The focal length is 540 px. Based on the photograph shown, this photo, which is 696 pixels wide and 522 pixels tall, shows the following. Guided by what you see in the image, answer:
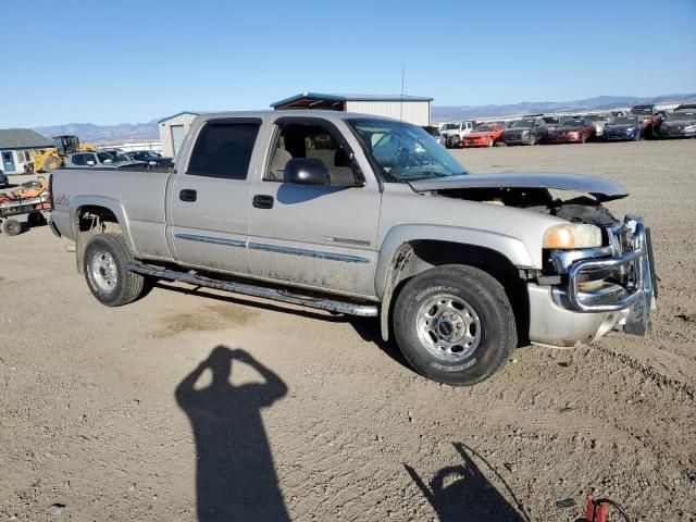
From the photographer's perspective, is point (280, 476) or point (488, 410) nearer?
point (280, 476)

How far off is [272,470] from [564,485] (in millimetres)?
1575

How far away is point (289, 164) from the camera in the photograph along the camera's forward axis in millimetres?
3986

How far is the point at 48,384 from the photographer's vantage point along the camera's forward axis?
4.17 meters

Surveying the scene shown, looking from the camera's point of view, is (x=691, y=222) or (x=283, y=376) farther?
(x=691, y=222)

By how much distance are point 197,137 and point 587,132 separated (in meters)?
34.6

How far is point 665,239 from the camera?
7.70 meters

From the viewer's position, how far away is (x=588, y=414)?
3.54m

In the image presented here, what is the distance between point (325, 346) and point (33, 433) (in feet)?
7.45

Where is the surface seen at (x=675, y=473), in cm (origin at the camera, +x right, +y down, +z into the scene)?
(176, 114, 289)

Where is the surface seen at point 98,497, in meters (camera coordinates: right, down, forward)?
(-1.31, 1.24, 2.83)

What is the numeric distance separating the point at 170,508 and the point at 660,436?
2.83 m

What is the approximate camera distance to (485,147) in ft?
126

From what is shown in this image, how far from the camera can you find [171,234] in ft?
17.1

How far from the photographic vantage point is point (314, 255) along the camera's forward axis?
14.3 feet

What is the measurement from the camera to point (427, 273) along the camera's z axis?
158 inches

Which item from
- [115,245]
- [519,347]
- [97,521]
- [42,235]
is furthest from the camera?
[42,235]

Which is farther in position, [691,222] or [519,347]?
[691,222]

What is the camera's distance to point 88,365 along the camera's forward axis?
14.8ft

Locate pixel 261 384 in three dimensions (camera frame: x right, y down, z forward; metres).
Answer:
(-0.65, 0.93, 4.08)

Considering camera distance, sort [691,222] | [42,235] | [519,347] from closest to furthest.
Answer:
1. [519,347]
2. [691,222]
3. [42,235]

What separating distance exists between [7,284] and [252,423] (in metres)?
5.42

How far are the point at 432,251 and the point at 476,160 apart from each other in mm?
23049
